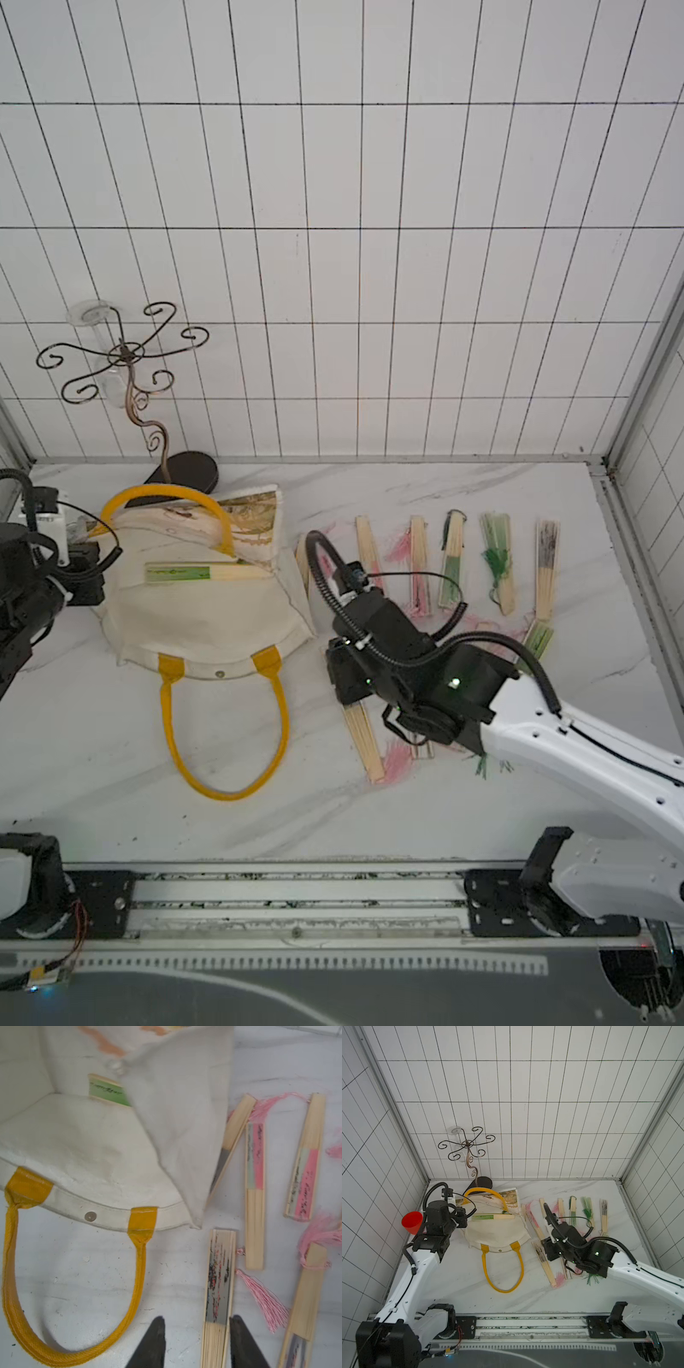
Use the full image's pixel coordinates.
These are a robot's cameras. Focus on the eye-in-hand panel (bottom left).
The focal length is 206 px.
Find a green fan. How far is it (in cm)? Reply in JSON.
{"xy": [106, 1091], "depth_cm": 32.1}
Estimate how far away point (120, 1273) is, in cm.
28.1
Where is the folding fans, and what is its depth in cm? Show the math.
Pixel: (218, 1280)
Endpoints: (204, 1310), (230, 1312)
Span in pixels = sqrt((230 - 204)^2 + (1312 - 1310)^2) = 26 px
True span ≈ 3.1 cm
Depth = focal length * true span / span in pixels = 206 * 3.1 / 26 = 24.6 cm
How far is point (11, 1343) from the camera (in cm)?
26.6
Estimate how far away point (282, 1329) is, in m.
0.24
